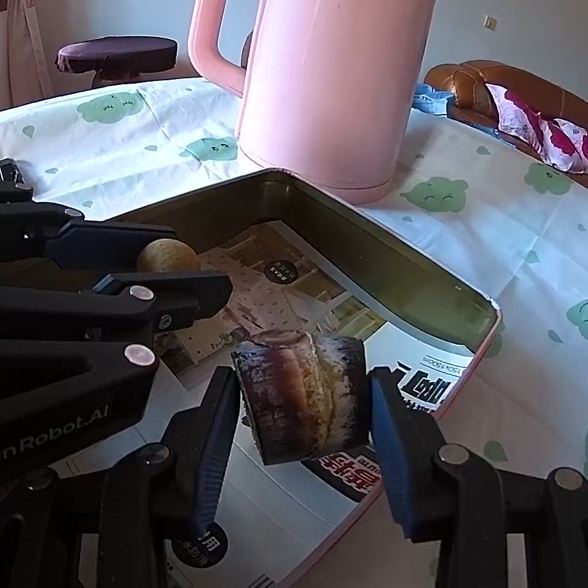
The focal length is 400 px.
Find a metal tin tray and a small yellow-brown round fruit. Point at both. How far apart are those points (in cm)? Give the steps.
Metal tin tray: pixel (360, 244), depth ≈ 20.9 cm
Small yellow-brown round fruit: pixel (169, 257), depth ≈ 13.8 cm
Difference in the image plane ≈ 8.0 cm
Depth difference = 20.9 − 13.8 = 7.1 cm
Total distance = √(difference in the image plane² + depth difference²) = √(8.0² + 7.1²) = 10.7 cm
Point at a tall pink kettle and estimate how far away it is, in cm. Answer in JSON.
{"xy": [334, 43], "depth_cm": 23.7}
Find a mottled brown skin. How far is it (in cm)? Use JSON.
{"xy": [305, 396], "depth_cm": 10.3}
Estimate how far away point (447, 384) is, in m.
0.168
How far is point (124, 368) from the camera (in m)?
0.074
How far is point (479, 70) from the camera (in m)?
2.164
